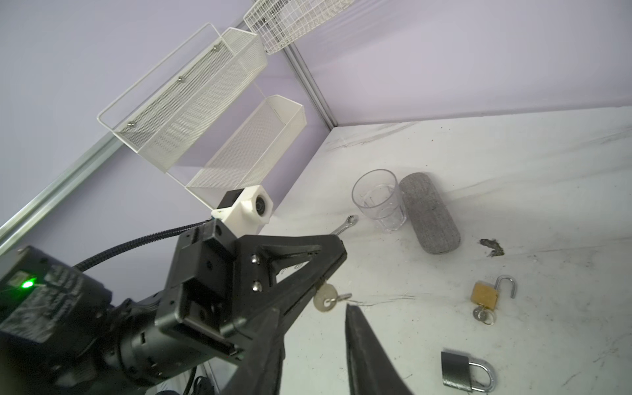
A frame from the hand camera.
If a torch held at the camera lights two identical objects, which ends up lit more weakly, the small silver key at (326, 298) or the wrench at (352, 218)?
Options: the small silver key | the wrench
the wrench

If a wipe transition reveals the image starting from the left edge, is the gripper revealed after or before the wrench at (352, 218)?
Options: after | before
before

